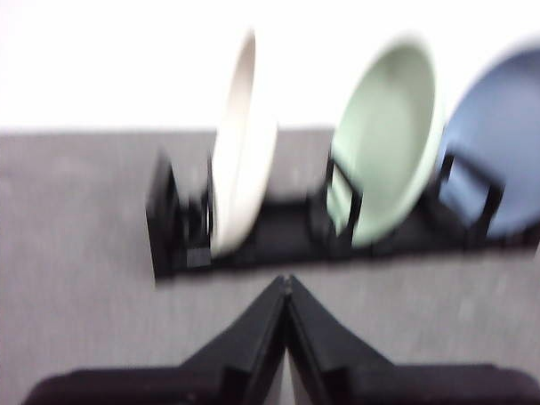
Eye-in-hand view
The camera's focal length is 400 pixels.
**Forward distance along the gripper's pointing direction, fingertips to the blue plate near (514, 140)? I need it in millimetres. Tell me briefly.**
Roughly 347mm.

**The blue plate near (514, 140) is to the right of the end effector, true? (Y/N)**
Y

